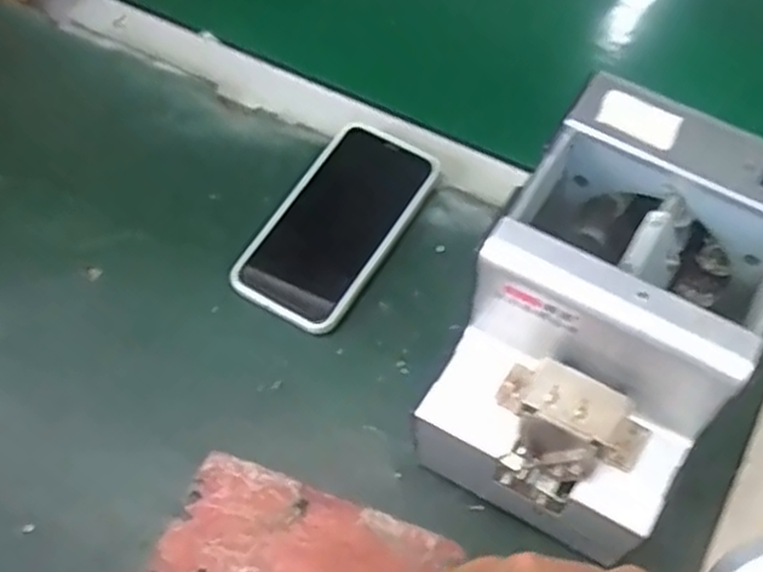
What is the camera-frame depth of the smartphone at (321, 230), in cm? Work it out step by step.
Opposite edges: (395, 139), (273, 312)
Real size across the line of sight: about 13.6 cm
Size in pixels = sqrt((395 - 273)^2 + (312 - 139)^2) = 212 px
Focal length: about 770 px
Distance = focal length * real size / size in pixels = 770 * 13.6 / 212 = 49.4 cm
